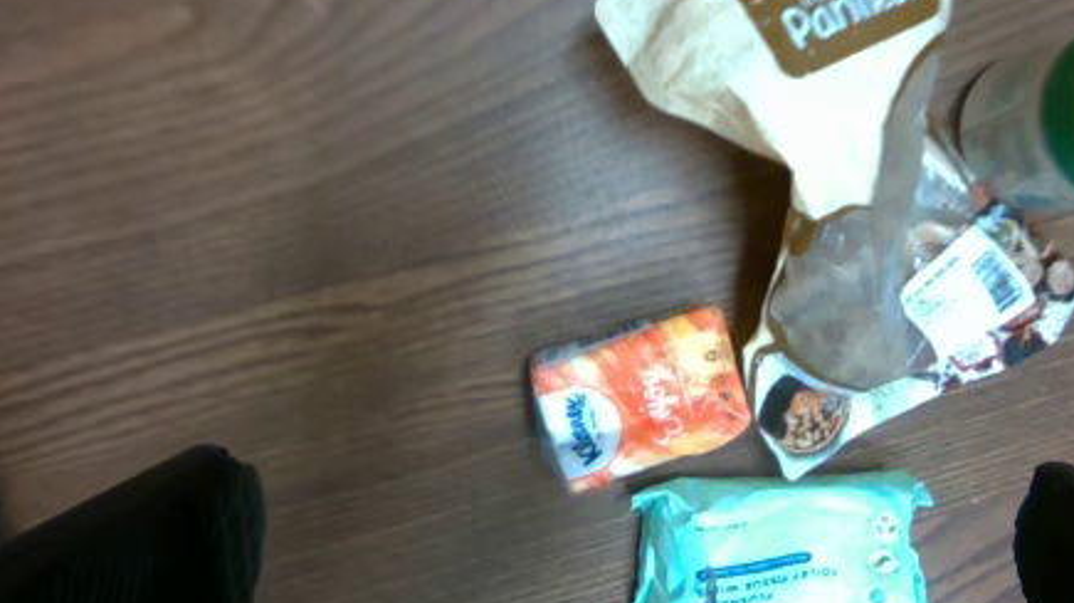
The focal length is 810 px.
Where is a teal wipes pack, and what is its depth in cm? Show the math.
Pixel: (781, 569)
Opposite edges: (638, 562), (919, 562)
Span in the image = 919 − 638 = 281 px
Actual span ≈ 11.0 cm
Distance = focal length × actual span / span in the image = 810 × 11.0 / 281 = 31.7 cm
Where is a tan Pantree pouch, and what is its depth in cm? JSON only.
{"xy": [813, 1], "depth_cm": 26.1}
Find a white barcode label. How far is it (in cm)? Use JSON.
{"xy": [974, 280], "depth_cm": 31.4}
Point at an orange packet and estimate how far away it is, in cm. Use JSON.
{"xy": [635, 399], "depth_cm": 30.1}
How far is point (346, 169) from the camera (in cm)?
31.6
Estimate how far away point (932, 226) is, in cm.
32.1
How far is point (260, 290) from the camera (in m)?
0.31
